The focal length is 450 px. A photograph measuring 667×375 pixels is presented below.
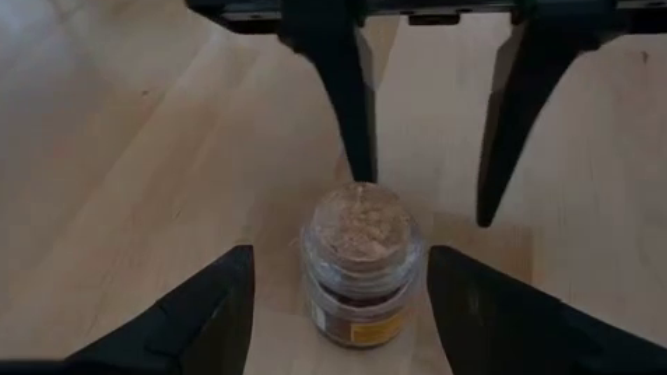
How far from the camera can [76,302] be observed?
0.192 meters

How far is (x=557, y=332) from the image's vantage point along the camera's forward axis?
0.067 m

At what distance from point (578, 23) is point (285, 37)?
0.093 m

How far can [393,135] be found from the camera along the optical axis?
9.97 inches

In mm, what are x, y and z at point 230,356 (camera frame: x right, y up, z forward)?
(-19, -31, 82)

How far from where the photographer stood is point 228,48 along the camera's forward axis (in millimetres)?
313

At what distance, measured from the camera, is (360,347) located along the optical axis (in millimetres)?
177

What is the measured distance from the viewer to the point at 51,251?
8.24 inches

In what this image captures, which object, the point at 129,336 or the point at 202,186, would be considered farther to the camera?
the point at 202,186

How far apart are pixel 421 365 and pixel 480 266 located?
9.4cm

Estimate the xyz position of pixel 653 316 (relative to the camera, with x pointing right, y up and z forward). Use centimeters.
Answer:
(12.5, -5.1, 18.4)

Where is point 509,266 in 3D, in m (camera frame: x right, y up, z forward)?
(0.075, -0.034, 0.200)

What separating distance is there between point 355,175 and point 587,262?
0.354 ft

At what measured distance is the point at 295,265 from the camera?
202mm

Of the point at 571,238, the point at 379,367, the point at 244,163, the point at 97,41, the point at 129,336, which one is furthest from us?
the point at 97,41

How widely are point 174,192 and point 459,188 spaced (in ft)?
0.475

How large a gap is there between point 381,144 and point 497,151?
8.9 cm

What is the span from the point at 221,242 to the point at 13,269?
10.0cm

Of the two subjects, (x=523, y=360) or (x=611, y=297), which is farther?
(x=611, y=297)

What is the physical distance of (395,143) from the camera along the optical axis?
249 mm

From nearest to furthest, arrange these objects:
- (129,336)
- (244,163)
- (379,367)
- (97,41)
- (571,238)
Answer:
(129,336) < (379,367) < (571,238) < (244,163) < (97,41)

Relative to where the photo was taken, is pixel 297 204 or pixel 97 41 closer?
pixel 297 204

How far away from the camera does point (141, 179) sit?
0.778 feet
